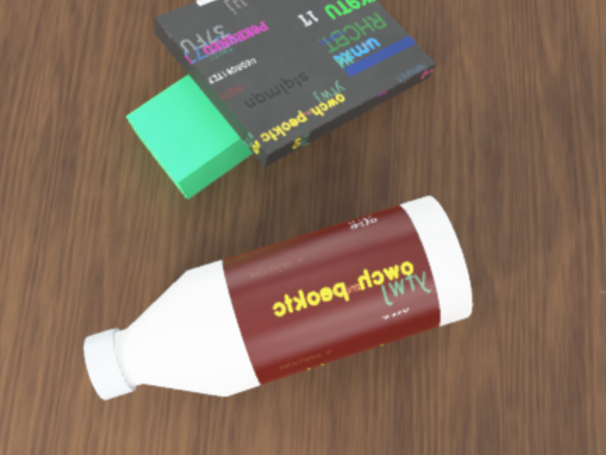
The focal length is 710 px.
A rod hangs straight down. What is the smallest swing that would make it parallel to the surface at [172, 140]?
90 degrees

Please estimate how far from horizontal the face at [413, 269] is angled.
14 degrees

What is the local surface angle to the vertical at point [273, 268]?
65 degrees

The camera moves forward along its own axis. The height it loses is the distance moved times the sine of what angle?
72 degrees

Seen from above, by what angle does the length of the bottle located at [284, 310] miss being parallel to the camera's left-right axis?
17 degrees

